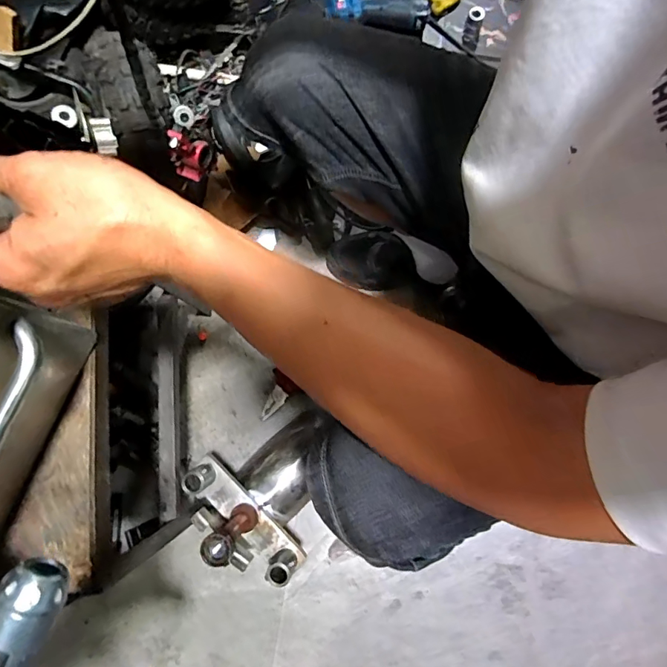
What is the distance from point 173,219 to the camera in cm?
24.1

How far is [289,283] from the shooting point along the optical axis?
246 millimetres

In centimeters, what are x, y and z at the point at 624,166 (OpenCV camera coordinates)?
(15.7, -9.1, 24.1)

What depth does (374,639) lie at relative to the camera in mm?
733

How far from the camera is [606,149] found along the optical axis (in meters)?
0.25

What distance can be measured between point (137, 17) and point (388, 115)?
2.106 ft

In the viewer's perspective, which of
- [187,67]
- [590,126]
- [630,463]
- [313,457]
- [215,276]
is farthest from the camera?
[187,67]

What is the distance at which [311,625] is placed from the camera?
738 millimetres

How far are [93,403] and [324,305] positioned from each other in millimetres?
315

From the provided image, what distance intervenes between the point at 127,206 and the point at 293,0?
0.87m

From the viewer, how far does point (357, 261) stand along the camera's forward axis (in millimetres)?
809

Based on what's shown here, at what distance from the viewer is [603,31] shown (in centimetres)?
24.7

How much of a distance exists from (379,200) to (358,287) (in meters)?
0.34

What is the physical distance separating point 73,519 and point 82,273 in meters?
0.30

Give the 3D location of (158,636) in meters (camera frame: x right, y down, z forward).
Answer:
(-0.290, 0.503, 0.742)

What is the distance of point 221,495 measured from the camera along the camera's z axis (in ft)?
2.21

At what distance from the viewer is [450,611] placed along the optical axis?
73.2 centimetres

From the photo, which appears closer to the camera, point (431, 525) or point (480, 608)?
point (431, 525)

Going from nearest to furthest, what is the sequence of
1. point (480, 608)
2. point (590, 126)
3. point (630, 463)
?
point (630, 463)
point (590, 126)
point (480, 608)

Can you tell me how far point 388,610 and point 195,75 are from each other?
3.513 feet

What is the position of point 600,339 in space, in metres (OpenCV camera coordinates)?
(0.207, 0.005, 0.344)

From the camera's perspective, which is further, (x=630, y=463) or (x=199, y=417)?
(x=199, y=417)
